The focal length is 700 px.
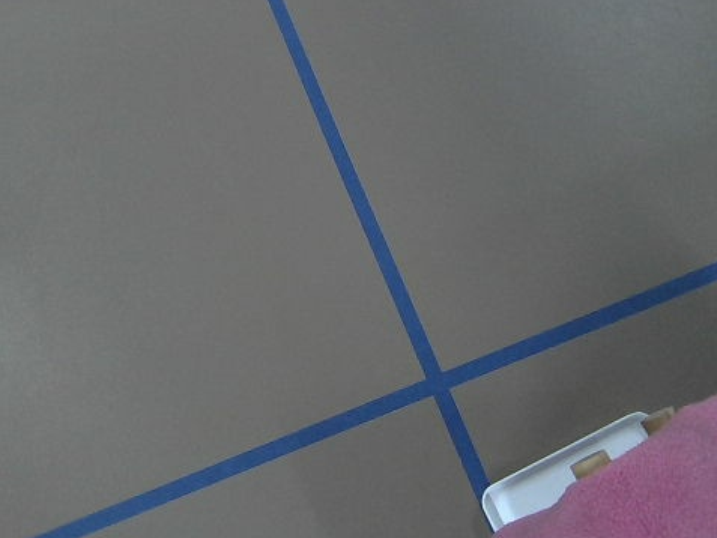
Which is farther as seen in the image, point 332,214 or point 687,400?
point 332,214

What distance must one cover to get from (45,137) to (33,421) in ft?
0.638

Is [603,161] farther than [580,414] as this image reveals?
Yes

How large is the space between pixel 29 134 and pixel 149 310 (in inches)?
6.37

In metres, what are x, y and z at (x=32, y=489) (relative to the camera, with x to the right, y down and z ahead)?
(-0.194, 0.131, 0.412)

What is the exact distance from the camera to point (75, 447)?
41.7cm

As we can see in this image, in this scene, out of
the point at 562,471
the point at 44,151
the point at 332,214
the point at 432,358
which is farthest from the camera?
the point at 44,151

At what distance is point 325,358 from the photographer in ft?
1.380

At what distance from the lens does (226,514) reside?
1.311ft

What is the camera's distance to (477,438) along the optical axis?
40.1 cm

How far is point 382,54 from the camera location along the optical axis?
18.72 inches

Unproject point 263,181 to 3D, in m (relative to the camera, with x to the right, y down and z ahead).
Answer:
(-0.062, -0.058, 0.457)

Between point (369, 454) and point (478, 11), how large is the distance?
0.994 ft

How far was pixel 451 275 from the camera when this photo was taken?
42.9cm

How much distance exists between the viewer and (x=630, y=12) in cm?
46.9

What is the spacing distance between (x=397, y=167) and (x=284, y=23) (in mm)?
138

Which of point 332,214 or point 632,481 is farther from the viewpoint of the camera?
point 332,214

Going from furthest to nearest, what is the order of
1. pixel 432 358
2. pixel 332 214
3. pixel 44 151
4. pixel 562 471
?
pixel 44 151
pixel 332 214
pixel 432 358
pixel 562 471

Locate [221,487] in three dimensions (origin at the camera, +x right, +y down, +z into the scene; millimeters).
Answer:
(-79, 126, 404)

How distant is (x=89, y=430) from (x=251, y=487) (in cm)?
10.6

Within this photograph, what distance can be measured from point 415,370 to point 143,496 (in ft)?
0.573

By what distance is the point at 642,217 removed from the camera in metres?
0.430

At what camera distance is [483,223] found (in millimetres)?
436
